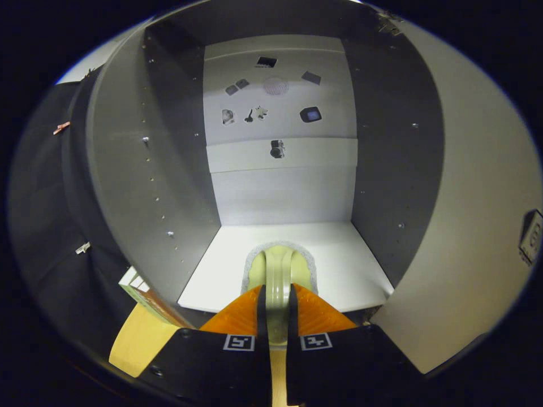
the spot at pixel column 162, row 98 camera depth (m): 0.213
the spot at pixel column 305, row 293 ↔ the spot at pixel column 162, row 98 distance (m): 0.351
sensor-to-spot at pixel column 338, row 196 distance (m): 0.443
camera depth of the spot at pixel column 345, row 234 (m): 0.405
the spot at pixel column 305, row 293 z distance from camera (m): 0.117
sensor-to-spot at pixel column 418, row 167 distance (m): 0.182
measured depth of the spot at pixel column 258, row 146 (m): 0.402
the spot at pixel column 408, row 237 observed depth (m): 0.215
